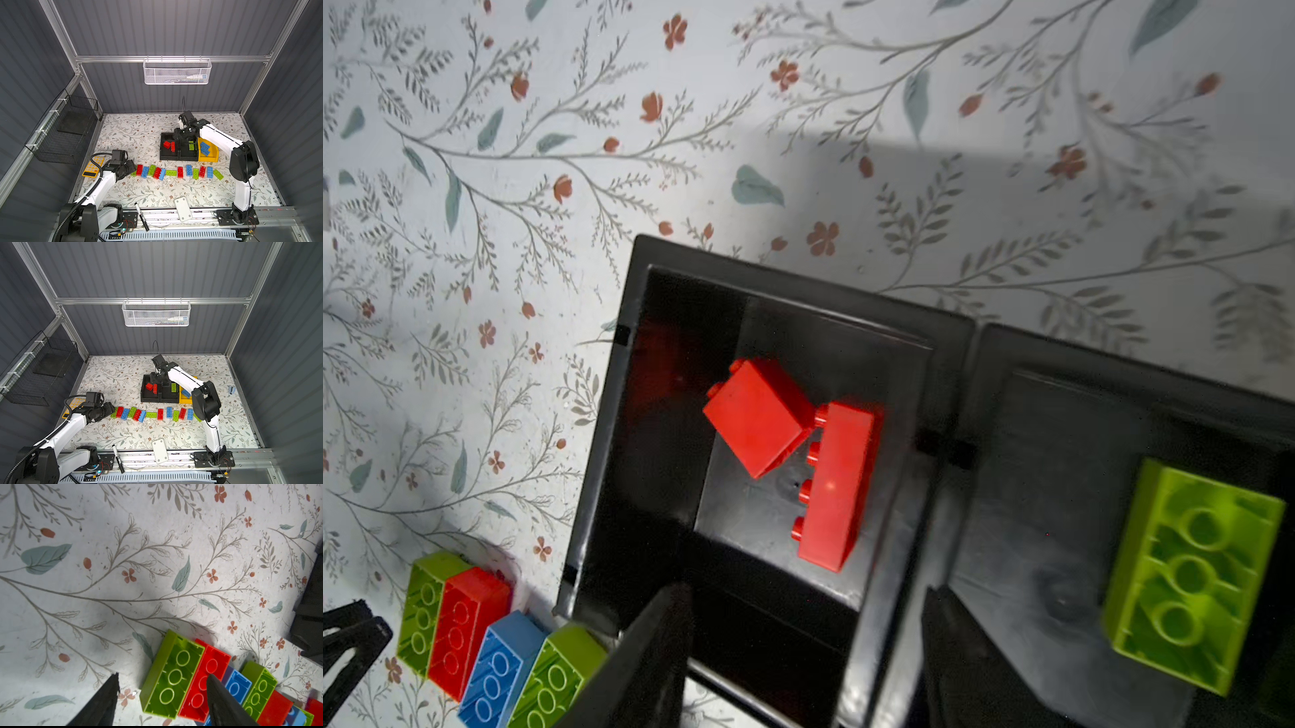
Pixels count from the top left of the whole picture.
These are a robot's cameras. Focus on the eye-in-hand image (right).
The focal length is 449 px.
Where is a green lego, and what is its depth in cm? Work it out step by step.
Location: (1188, 575)
Edges: (1157, 670), (1215, 481)
Span in the image = √((1215 − 1157)² + (670 − 481)²) = 198 px
Real span ≈ 6.4 cm
Distance = focal length × real span ÷ span in the image = 449 × 6.4 ÷ 198 = 14.5 cm
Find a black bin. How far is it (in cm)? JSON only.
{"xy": [642, 381], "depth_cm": 17.2}
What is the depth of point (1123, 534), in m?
0.18
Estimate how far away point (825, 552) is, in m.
0.18
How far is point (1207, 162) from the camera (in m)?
0.17
